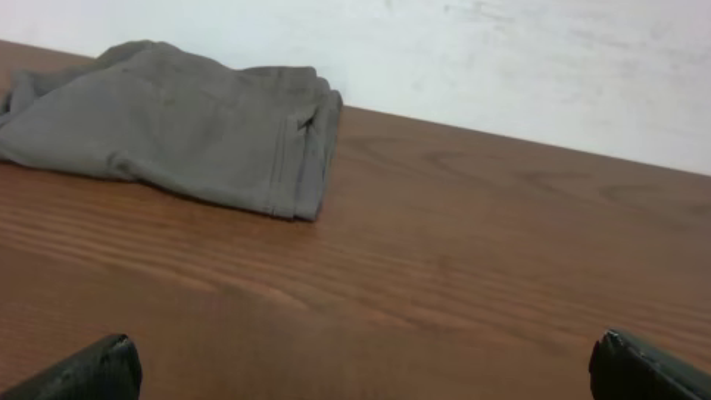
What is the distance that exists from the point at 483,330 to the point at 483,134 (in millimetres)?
322

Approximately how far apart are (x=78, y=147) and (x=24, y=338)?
0.163 meters

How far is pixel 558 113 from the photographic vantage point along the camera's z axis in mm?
570

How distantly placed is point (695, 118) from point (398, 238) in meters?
0.428

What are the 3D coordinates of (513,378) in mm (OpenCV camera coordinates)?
(98, 111, 296)

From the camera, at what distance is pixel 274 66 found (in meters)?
0.541

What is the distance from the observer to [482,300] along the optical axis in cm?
34.9

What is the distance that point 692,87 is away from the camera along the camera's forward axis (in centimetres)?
53.6

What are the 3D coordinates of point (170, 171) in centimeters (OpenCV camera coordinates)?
(-14.8, -2.3, 38.4)

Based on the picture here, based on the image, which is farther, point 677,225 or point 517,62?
point 517,62

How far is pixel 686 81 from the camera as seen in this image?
53.3 cm

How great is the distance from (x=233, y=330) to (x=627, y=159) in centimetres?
53.5

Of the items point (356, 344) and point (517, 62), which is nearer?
point (356, 344)

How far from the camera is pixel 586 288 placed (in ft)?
1.243

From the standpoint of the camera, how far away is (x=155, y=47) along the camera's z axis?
520 mm

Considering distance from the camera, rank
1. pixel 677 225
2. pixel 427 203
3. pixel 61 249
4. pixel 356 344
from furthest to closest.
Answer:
pixel 677 225, pixel 427 203, pixel 61 249, pixel 356 344

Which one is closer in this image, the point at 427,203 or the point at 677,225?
the point at 427,203

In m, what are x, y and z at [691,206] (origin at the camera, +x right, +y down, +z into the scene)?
(0.377, 0.008, 0.523)

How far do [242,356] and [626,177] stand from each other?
19.43 inches

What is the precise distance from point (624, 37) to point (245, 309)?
490 mm

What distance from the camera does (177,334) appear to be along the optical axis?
0.286m

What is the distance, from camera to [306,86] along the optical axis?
51.8cm

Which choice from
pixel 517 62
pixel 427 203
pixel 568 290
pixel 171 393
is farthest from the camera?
pixel 517 62
